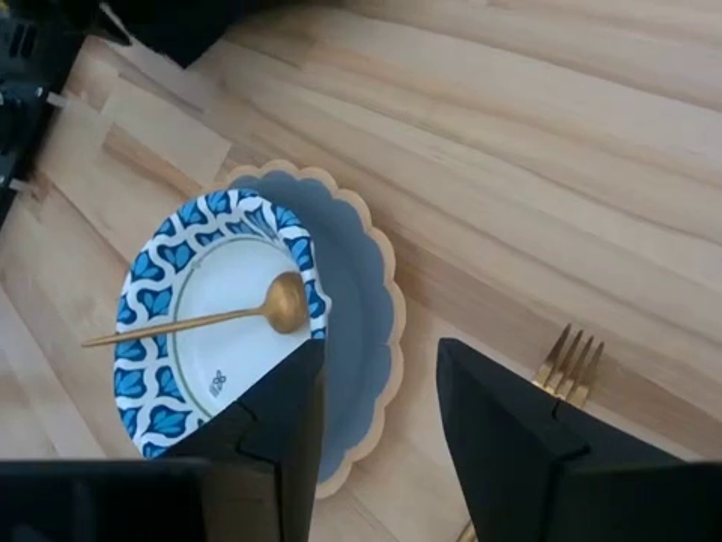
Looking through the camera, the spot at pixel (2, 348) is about 51 centimetres away.
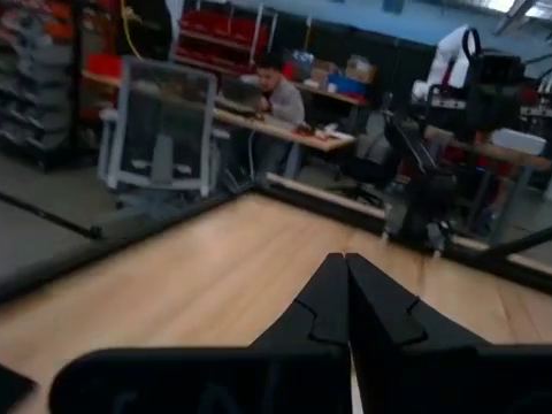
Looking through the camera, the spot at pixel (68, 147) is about 336 centimetres away.
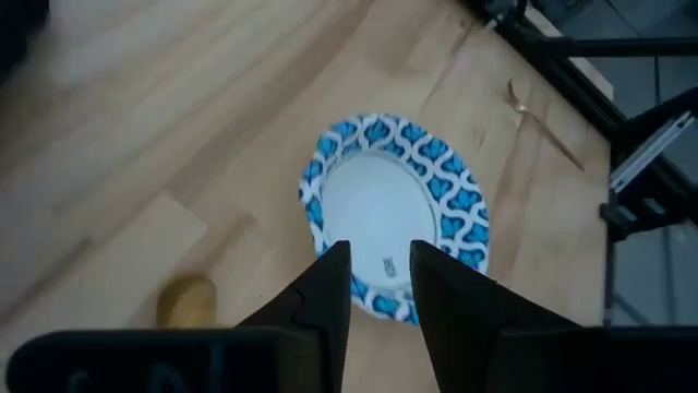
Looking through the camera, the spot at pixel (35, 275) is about 20 centimetres away.
